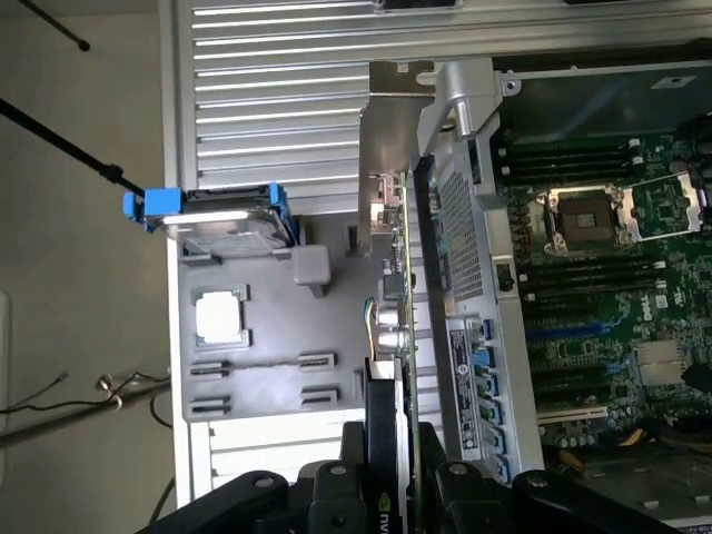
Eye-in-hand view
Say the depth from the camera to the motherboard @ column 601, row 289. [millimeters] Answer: Estimated at 457 millimeters.
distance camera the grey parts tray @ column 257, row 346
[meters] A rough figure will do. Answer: About 0.45 meters.
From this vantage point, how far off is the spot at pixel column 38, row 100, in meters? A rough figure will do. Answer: Looks like 1.38 meters.
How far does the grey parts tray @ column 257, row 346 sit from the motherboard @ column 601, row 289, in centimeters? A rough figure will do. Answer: It's about 36 centimeters.
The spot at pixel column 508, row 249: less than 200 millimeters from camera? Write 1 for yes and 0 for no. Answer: 0
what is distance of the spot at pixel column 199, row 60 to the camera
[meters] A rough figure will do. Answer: It's roughly 0.51 meters from the lens.
